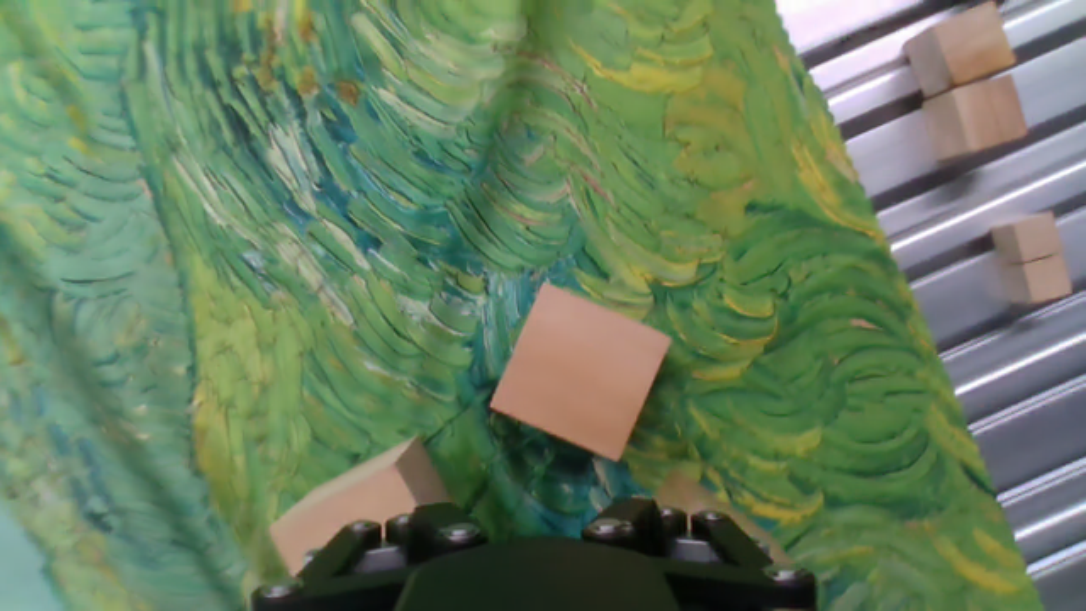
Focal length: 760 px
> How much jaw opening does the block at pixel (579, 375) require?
about 5.9 cm
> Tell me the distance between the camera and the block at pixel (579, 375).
about 32.5 cm
